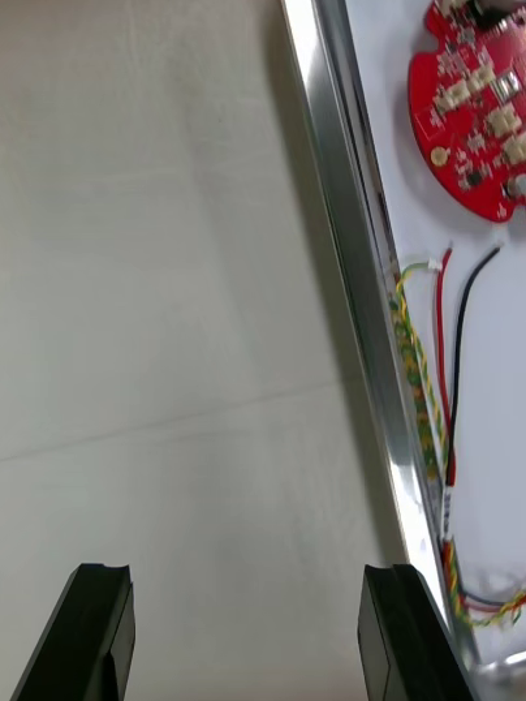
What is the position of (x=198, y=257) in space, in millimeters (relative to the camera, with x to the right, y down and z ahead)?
(-25, -36, 196)

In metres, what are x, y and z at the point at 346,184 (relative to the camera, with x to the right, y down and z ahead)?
(0.028, -0.056, 0.170)

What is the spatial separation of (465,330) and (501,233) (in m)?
0.040

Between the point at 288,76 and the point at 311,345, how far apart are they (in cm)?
10.2

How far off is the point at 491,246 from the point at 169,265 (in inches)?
4.96

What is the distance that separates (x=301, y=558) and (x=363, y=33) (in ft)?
0.703

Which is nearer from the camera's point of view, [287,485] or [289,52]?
[289,52]

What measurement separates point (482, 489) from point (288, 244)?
13.5cm

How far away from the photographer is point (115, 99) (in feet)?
0.588

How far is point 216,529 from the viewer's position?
22.5cm

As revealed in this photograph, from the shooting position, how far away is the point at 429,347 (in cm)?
21.0

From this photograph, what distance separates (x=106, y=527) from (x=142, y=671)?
77mm

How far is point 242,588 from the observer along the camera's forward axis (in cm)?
23.3

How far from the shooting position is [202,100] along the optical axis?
18.4 centimetres

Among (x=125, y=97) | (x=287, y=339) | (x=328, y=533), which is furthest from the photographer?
(x=328, y=533)

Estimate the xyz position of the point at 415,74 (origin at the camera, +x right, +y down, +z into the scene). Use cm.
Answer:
(5.2, -9.4, 17.2)

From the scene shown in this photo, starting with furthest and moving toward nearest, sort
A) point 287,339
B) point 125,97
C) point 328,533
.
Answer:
point 328,533 > point 287,339 > point 125,97

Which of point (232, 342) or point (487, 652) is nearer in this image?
point (232, 342)

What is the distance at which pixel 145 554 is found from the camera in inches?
8.92

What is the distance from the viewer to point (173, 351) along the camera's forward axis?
204mm

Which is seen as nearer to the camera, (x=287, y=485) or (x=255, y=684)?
(x=287, y=485)

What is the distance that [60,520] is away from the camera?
22.1 cm

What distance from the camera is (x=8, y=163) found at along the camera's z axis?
18.3cm
